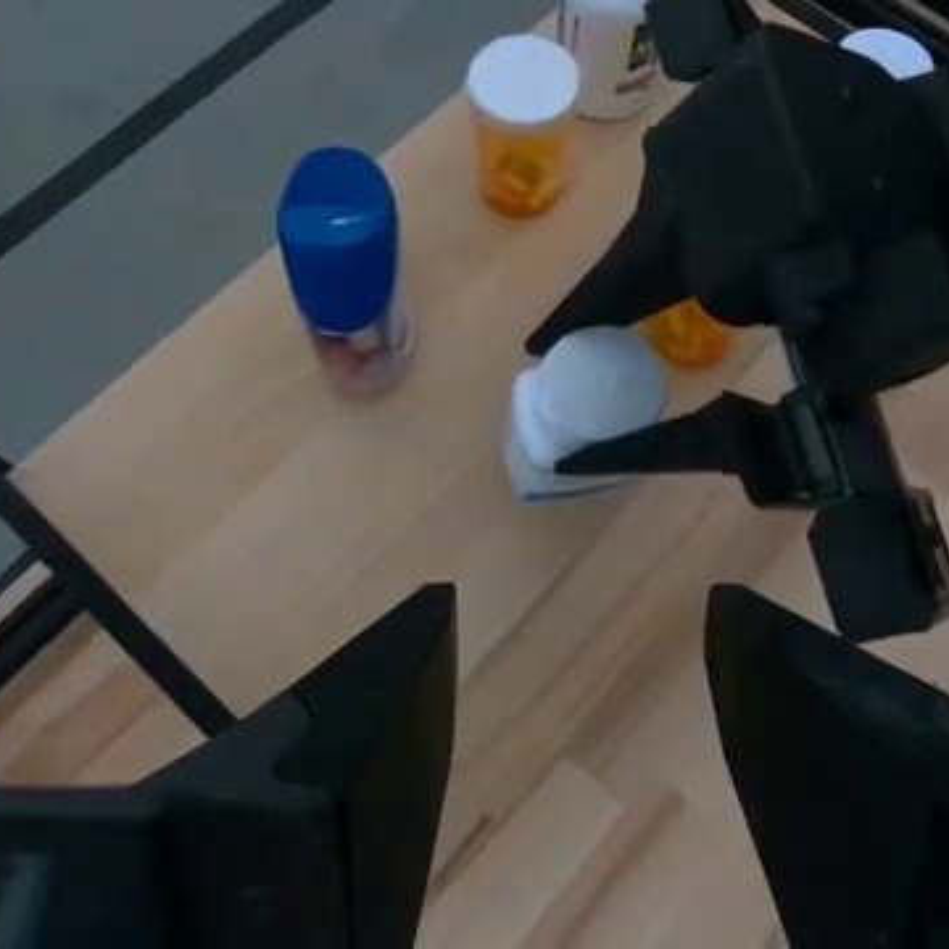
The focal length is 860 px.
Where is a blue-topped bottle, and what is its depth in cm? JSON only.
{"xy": [338, 243], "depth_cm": 28.1}
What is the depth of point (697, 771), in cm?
45.6
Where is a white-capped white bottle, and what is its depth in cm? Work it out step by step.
Position in the image: (586, 409)
Edges: (510, 413), (660, 413)
Size in pixels = 660 − 510 = 150 px
Real size ≈ 5.0 cm
Depth = focal length × real size ÷ size in pixels = 860 × 5.0 ÷ 150 = 28.7 cm
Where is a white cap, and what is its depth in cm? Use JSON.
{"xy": [523, 119], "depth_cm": 33.1}
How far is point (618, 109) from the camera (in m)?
0.408
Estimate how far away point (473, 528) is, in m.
0.345
